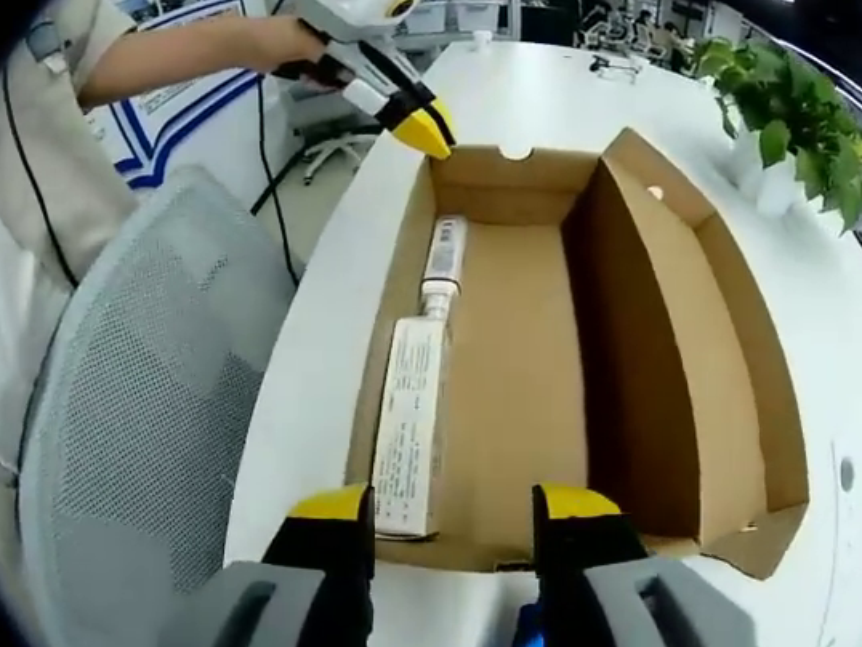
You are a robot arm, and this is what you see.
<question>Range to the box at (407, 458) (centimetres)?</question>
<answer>15.1cm</answer>
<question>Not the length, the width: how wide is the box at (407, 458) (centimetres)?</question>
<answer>3.1cm</answer>
